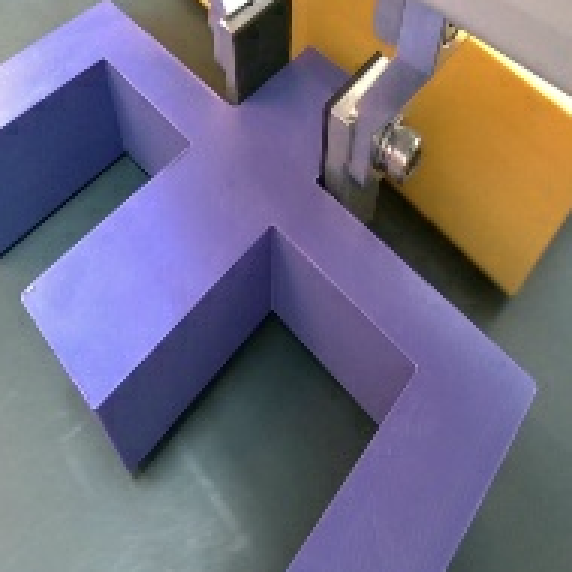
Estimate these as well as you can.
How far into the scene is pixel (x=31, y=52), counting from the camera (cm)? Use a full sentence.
Seen from the camera, pixel (x=31, y=52) lies at a depth of 15.6 cm.
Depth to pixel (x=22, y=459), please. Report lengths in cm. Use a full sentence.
The camera sees pixel (x=22, y=459) at a depth of 12.2 cm.
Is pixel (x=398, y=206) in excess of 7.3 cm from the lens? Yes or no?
Yes
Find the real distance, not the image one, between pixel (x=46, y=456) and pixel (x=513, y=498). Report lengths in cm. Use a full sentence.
The vector from pixel (x=46, y=456) to pixel (x=513, y=498) has a length of 12.5 cm.
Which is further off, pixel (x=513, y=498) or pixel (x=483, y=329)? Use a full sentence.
When pixel (x=513, y=498) and pixel (x=483, y=329) are compared by camera distance, the farther is pixel (x=483, y=329).
